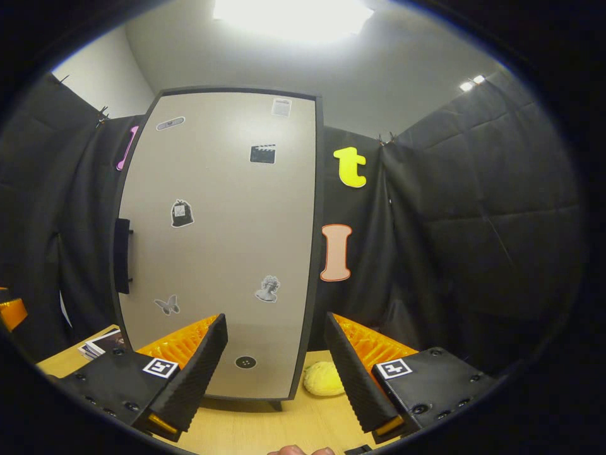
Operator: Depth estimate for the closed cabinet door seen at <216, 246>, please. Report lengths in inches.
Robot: The depth is 11.9 inches.
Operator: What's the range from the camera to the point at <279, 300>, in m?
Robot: 0.331 metres, roughly.
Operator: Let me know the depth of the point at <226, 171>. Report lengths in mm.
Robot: Roughly 308 millimetres from the viewpoint.
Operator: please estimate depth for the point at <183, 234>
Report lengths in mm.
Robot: 286 millimetres, roughly.
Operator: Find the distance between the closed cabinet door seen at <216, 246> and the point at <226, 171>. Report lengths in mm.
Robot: approx 144 millimetres
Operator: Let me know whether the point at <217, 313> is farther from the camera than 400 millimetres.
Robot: No
